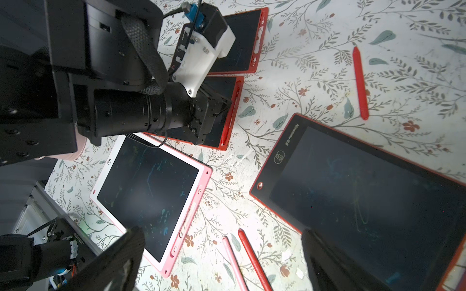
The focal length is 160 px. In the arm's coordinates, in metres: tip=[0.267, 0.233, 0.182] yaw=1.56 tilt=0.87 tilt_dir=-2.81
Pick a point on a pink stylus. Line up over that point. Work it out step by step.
Pink stylus: at (233, 263)
Where the gripper would land: (269, 217)
Offset right in the picture ~ -0.055 m
Offset up in the picture ~ -0.060 m
Picture right, in the arm's axes = (cos(yaw), sin(yaw)) = (cos(1.56), sin(1.56)) = (0.011, 1.000)
Picture up, in the arm's axes = (-sin(yaw), cos(yaw)) = (-1.000, 0.011)
Move = offset right * picture right + offset up * picture up = -0.055 * (0.011, 1.000) + (-0.060) * (-1.000, 0.011) = (0.059, -0.056) m
Target = tip + move = (0.267, 0.233) + (0.059, -0.056) = (0.326, 0.177) m
Distance to move = sqrt(0.059**2 + (-0.056)**2) = 0.081 m
Lined up before the move (within 0.02 m)? 0.081 >= 0.02, so no
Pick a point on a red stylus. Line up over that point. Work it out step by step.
Red stylus: at (356, 56)
Where the gripper would land: (269, 217)
Offset right in the picture ~ 0.152 m
Offset up in the picture ~ 0.221 m
Picture right, in the arm's axes = (cos(yaw), sin(yaw)) = (cos(1.56), sin(1.56)) = (0.011, 1.000)
Picture up, in the arm's axes = (-sin(yaw), cos(yaw)) = (-1.000, 0.011)
Move = offset right * picture right + offset up * picture up = 0.152 * (0.011, 1.000) + 0.221 * (-1.000, 0.011) = (-0.219, 0.154) m
Target = tip + move = (0.267, 0.233) + (-0.219, 0.154) = (0.048, 0.387) m
Distance to move = sqrt((-0.219)**2 + 0.154**2) = 0.268 m
Lined up before the move (within 0.02 m)? 0.268 >= 0.02, so no
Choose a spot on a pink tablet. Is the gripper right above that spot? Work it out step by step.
Pink tablet: at (148, 191)
Where the gripper would land: (269, 217)
Offset right in the picture ~ -0.236 m
Offset up in the picture ~ 0.038 m
Picture right, in the arm's axes = (cos(yaw), sin(yaw)) = (cos(1.56), sin(1.56)) = (0.011, 1.000)
Picture up, in the arm's axes = (-sin(yaw), cos(yaw)) = (-1.000, 0.011)
Move = offset right * picture right + offset up * picture up = -0.236 * (0.011, 1.000) + 0.038 * (-1.000, 0.011) = (-0.041, -0.236) m
Target = tip + move = (0.267, 0.233) + (-0.041, -0.236) = (0.226, -0.003) m
Distance to move = sqrt((-0.041)**2 + (-0.236)**2) = 0.240 m
Lined up (within 0.02 m)? 0.240 >= 0.02, so no
